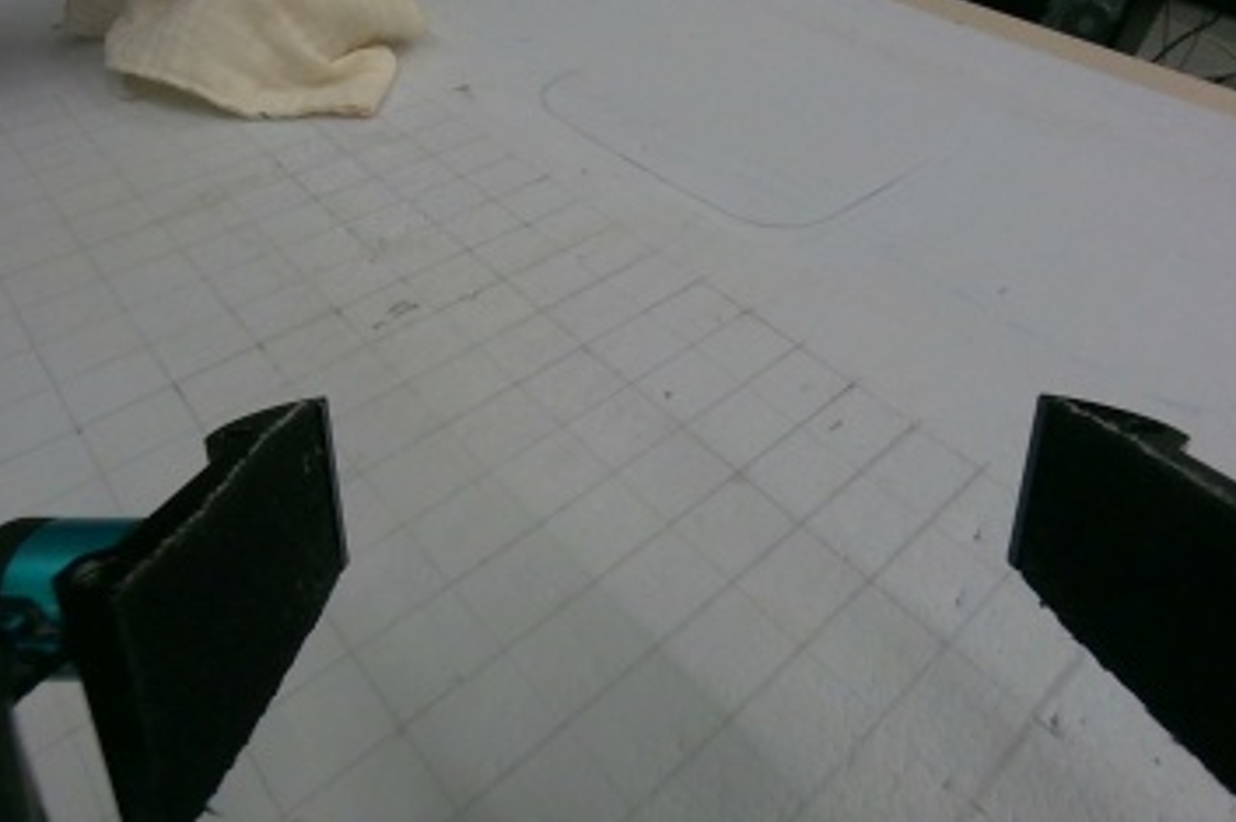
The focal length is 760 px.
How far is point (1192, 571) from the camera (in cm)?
7.2
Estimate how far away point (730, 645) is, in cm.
15.5
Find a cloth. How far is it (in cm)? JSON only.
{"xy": [267, 43], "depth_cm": 30.8}
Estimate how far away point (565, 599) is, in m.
0.161
